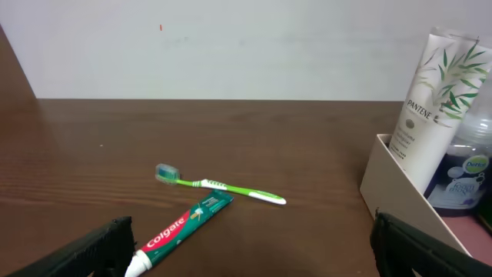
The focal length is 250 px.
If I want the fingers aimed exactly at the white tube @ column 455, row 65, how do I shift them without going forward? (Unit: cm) right: 18; up: 4
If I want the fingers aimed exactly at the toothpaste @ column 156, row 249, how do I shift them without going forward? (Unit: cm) left: 9; down: 14
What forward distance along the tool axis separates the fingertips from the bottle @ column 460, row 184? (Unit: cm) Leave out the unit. 16
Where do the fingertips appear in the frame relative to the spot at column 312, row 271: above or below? Above.
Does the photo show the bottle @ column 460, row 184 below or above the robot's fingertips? Above.
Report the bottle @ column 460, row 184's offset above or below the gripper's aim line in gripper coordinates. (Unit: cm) down: 10
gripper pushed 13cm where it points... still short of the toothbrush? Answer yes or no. Yes.
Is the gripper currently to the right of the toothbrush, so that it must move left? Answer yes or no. Yes.
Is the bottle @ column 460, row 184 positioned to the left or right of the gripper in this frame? right
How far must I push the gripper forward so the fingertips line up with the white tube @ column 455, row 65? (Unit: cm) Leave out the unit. 14
